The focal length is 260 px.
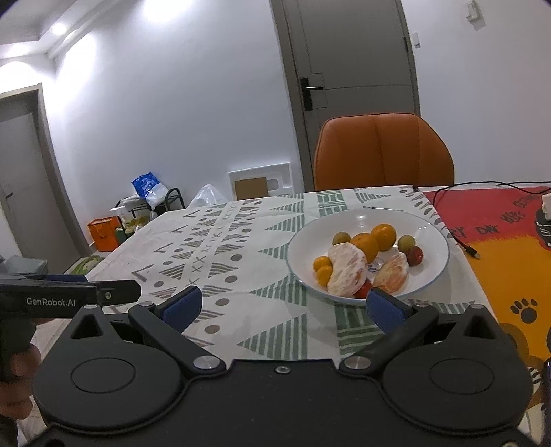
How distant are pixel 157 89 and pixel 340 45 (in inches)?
54.63

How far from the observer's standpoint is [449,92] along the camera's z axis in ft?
3.31

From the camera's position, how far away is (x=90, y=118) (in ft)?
5.79

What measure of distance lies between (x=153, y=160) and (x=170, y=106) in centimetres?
48.1

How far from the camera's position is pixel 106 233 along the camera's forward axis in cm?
213.1

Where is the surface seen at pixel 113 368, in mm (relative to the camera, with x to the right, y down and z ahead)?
(-42, 35, 46)

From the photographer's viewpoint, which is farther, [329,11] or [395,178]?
[329,11]

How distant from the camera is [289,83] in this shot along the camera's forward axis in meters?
1.53

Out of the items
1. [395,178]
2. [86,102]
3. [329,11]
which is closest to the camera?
[395,178]

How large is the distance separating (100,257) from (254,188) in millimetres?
1793

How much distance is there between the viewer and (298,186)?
1847 millimetres

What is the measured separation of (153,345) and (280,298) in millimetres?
244

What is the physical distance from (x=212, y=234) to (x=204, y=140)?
4.958 ft

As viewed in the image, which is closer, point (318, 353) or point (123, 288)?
point (123, 288)

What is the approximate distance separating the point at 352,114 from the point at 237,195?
39.45 inches

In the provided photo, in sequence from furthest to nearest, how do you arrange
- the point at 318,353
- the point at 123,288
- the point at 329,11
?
1. the point at 329,11
2. the point at 318,353
3. the point at 123,288

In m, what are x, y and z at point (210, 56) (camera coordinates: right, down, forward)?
(-0.513, -1.212, 1.486)

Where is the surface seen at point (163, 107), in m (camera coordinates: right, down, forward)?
(-0.927, -0.931, 1.690)

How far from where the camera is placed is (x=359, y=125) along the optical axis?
78.8 centimetres

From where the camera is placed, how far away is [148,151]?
186.8 centimetres

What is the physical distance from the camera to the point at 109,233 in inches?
83.67

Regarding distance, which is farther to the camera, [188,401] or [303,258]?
[303,258]

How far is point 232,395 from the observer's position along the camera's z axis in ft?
0.15
